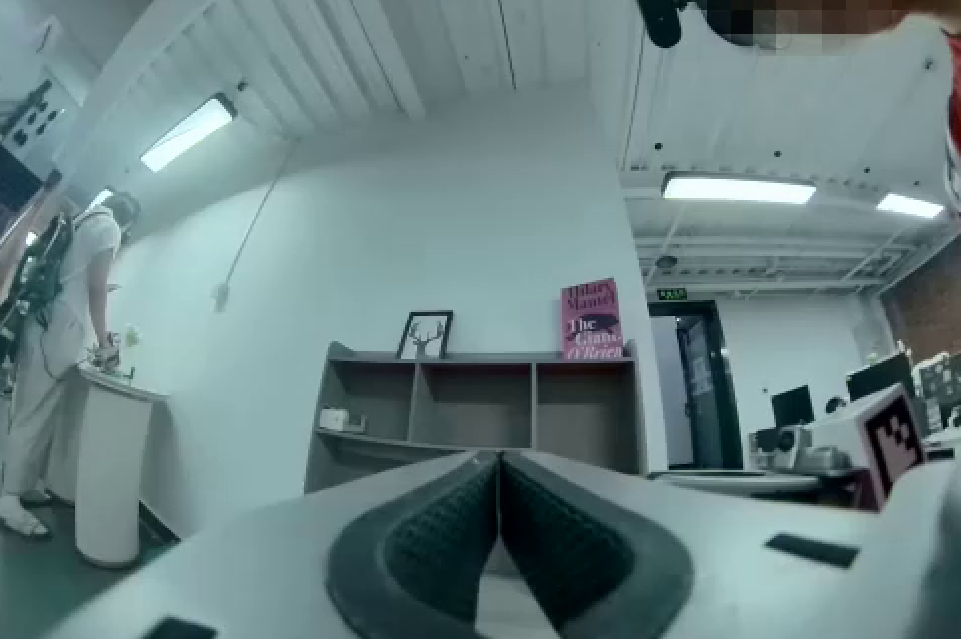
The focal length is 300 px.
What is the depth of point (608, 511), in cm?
6.2
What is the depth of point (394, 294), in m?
1.055
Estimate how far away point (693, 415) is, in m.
2.884
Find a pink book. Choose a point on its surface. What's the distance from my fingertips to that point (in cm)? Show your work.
Where the fingertips would meet: pixel (511, 438), depth ≈ 11.0 cm
Pink book: pixel (588, 320), depth ≈ 79.5 cm
Forward = object depth - fingertip depth = 79.5 - 11.0 = 68.5 cm
Right of the fingertips ≈ 25.8 cm
Down from the fingertips ≈ 0.0 cm
Straight-line distance = √(forward² + right² + down²) = √(68.5² + 25.8² + 0.0²) = 73.2 cm
